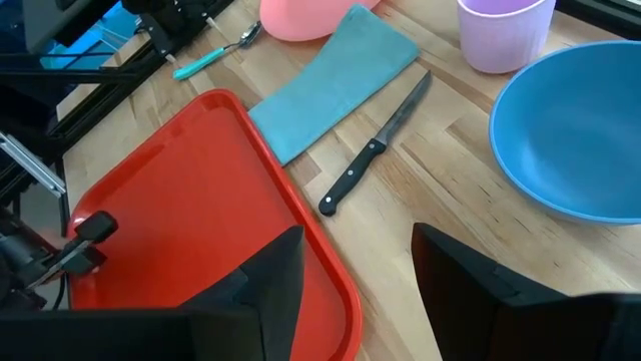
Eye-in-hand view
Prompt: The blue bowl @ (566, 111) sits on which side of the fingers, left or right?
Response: Right

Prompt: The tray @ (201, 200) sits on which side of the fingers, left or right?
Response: Left

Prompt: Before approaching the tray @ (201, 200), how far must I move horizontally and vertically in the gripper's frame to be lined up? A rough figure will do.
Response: 7 inches to the left; 5 inches down

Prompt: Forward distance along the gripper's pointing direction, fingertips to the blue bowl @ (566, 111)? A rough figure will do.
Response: 8 inches

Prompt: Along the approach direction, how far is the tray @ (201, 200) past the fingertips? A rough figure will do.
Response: 13 inches

